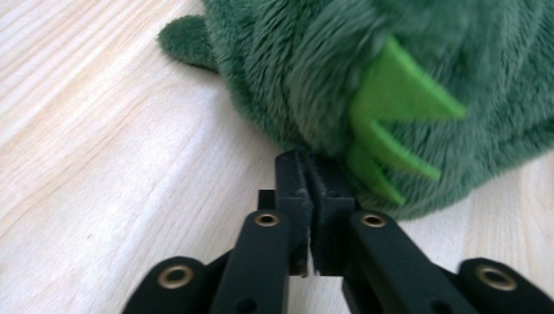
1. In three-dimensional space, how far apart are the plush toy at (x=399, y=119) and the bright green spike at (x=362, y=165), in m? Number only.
0.016
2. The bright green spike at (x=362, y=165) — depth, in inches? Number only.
3.2
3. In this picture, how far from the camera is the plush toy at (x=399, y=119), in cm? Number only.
7.9
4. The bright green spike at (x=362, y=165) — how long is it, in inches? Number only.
0.9
